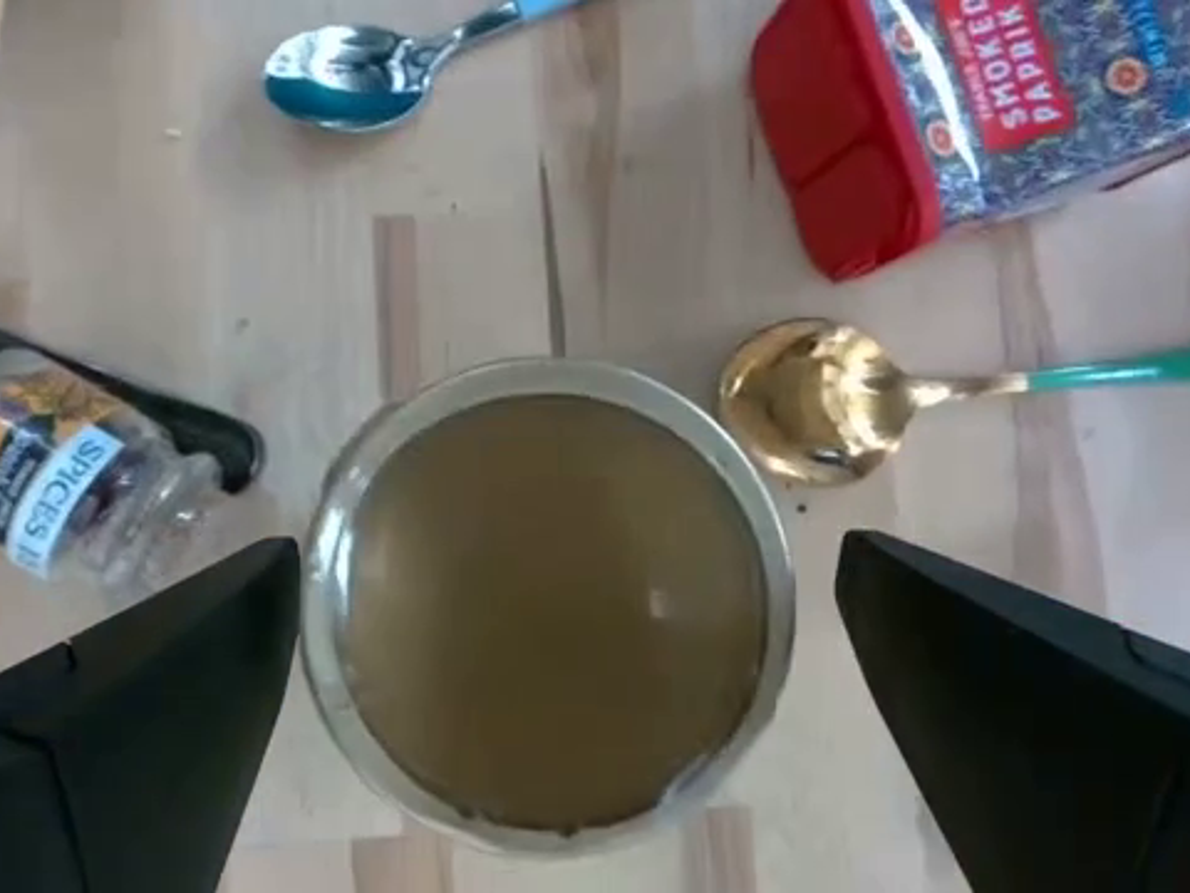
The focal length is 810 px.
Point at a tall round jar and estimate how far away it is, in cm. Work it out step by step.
Position in the image: (556, 596)
Edges: (301, 607), (794, 607)
Size in the image = 794 - 301 = 493 px
Physical size ≈ 5.7 cm
Distance from the camera = focal length · physical size / size in the image = 810 · 5.7 / 493 = 9.4 cm
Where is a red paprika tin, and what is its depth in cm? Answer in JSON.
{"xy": [990, 112], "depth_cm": 17.0}
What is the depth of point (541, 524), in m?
0.097
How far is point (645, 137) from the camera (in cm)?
21.1
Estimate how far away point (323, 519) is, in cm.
9.2
